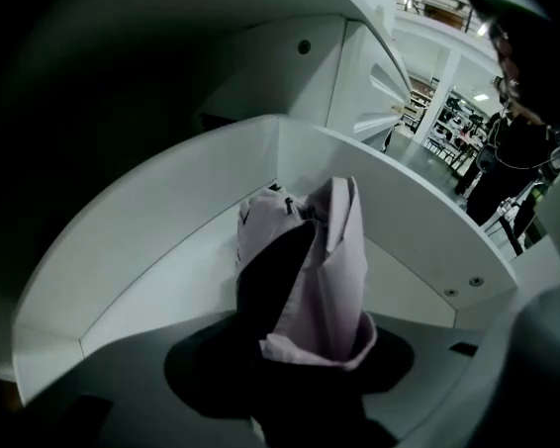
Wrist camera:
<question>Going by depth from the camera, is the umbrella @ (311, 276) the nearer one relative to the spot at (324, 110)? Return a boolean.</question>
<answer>true</answer>
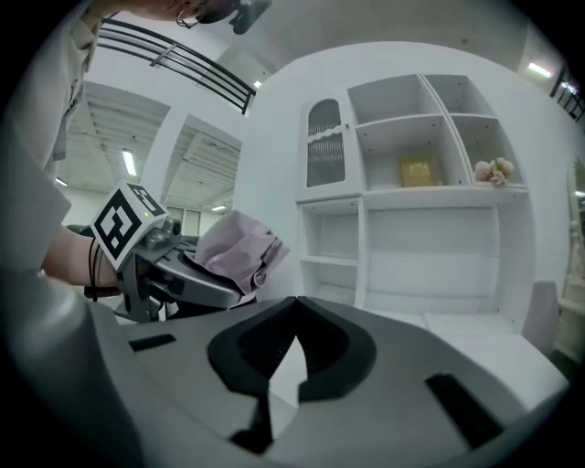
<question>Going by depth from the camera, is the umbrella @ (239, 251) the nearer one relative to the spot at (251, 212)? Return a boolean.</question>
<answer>true</answer>
